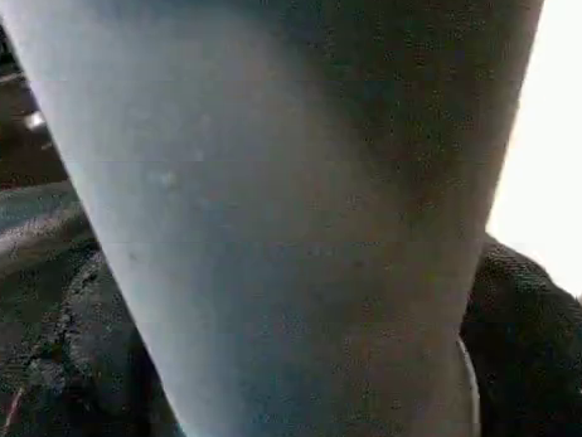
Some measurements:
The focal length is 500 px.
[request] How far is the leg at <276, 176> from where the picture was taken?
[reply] about 42 millimetres
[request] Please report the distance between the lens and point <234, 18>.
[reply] about 34 millimetres
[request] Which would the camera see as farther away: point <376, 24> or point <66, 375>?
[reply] point <66, 375>
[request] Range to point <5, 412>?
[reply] about 56 millimetres
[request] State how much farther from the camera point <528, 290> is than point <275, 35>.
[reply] about 42 millimetres
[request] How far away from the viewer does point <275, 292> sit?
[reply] about 49 millimetres
